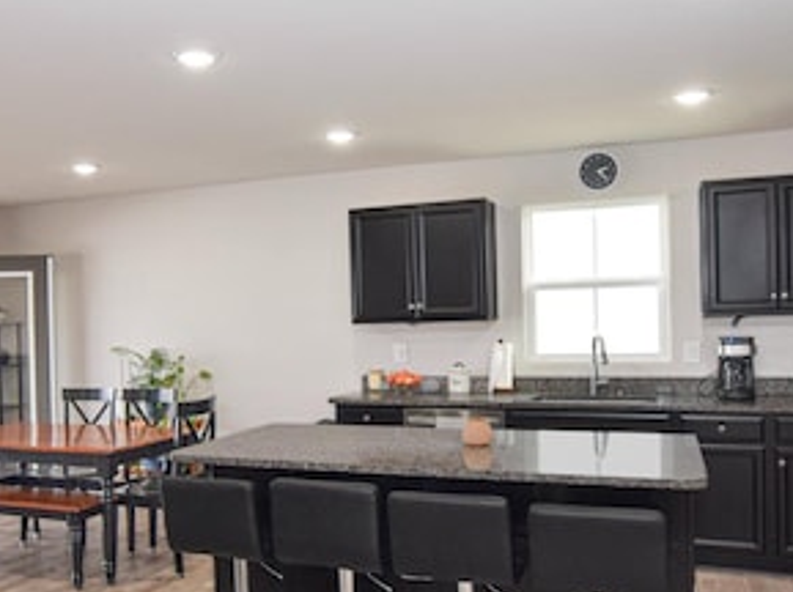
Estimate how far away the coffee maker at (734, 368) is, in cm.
484.4
